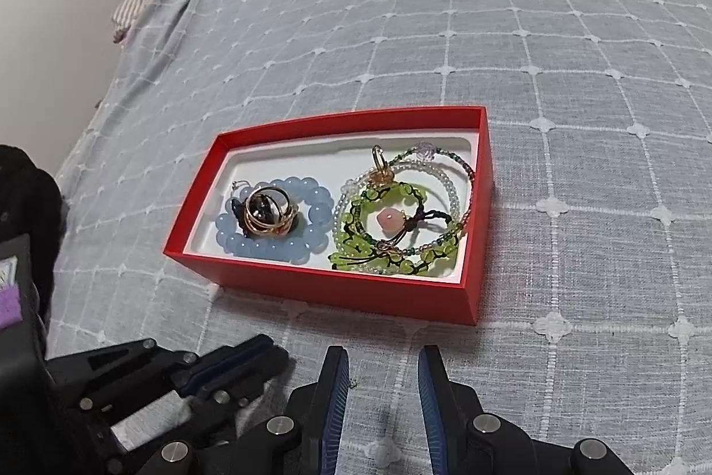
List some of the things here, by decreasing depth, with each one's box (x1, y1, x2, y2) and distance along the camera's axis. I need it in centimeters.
1. gold ring: [241, 185, 299, 237], 18.4 cm
2. blue bead bracelet: [215, 177, 334, 265], 17.8 cm
3. gold ring: [368, 145, 394, 188], 17.6 cm
4. green bead bracelet: [329, 182, 465, 275], 16.7 cm
5. red box: [164, 106, 493, 325], 14.6 cm

